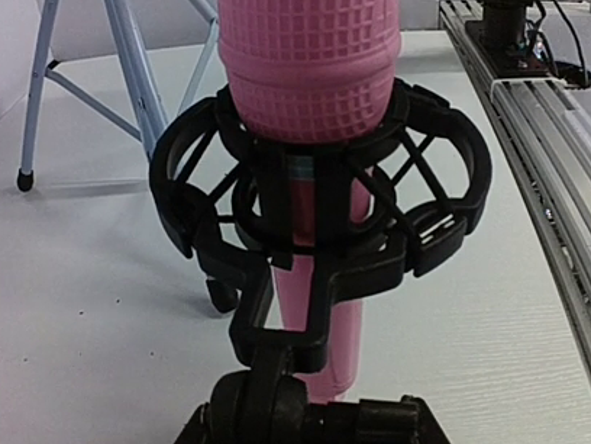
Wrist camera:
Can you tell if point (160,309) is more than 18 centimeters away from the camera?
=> Yes.
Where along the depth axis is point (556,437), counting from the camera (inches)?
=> ~9.7 inches.
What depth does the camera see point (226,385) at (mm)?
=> ~80 millimeters.
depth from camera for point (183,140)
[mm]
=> ~125 millimeters.
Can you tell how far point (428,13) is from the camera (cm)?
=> ~78.4 centimeters.
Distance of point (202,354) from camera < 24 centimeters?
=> No.
